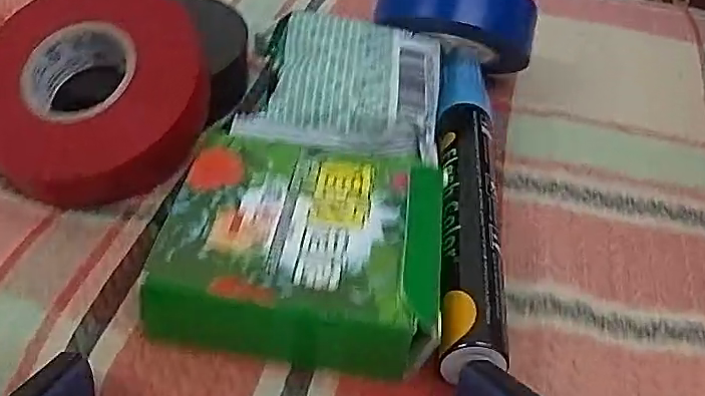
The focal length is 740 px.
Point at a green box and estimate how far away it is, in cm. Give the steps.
Position in the image: (288, 253)
Edge pixels: (158, 237), (440, 272)
Apparent span = √((440 - 158)² + (272 - 237)²) = 284 px
Physical span ≈ 6.1 cm
Distance from the camera = focal length · physical span / apparent span = 740 · 6.1 / 284 = 15.9 cm
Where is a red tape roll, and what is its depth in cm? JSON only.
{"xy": [104, 152], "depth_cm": 18.5}
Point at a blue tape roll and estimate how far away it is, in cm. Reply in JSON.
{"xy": [466, 8], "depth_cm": 22.4}
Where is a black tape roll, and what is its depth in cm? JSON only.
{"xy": [222, 30], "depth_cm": 24.0}
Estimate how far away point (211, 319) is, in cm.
15.1
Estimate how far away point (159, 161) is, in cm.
19.2
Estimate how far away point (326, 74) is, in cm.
20.4
